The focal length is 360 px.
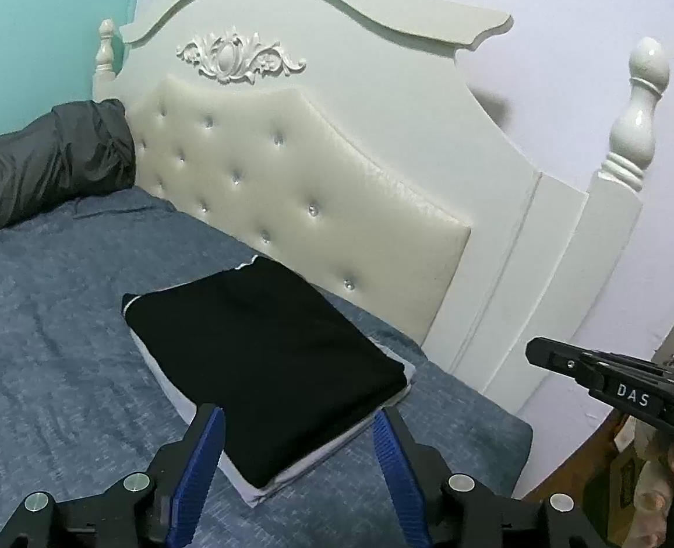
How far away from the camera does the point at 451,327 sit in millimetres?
537

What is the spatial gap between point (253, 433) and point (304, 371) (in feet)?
0.296

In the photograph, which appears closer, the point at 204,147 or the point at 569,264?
the point at 569,264

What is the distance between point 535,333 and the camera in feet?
1.471

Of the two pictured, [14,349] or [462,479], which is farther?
[14,349]

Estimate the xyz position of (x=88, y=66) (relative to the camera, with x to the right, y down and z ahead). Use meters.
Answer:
(-0.808, -0.752, 0.845)

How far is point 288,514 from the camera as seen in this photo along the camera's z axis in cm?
29.5

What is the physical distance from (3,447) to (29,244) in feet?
1.792

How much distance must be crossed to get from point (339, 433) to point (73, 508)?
1.067 feet

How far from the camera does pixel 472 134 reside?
426 millimetres

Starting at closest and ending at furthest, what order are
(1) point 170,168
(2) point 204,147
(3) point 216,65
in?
(3) point 216,65 < (2) point 204,147 < (1) point 170,168

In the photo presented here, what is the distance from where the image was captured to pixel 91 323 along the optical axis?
1.545ft

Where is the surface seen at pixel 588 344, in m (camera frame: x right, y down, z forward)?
(0.420, 0.101, 0.474)

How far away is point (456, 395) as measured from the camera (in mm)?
465

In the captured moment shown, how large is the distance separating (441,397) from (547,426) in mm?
301

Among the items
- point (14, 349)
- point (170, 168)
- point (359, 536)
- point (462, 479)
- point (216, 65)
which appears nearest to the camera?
point (462, 479)

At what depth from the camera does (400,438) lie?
96 millimetres

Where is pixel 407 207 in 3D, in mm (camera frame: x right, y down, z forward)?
(102, -97, 502)

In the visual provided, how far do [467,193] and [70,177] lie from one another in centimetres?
92.8

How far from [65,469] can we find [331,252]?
1.681 ft

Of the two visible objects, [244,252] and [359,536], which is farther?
[244,252]

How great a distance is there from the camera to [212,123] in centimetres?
65.3

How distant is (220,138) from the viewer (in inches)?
25.83
